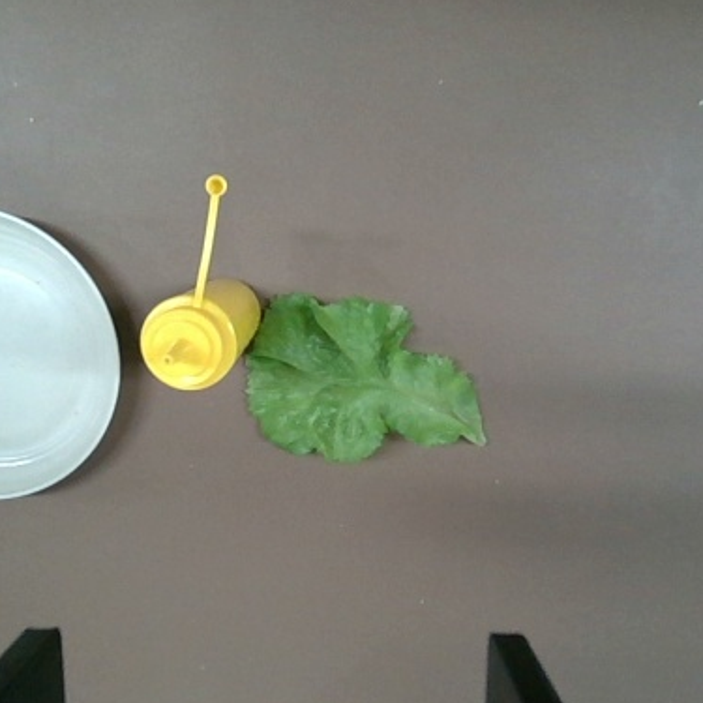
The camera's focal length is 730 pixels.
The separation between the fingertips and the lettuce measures 33 cm.
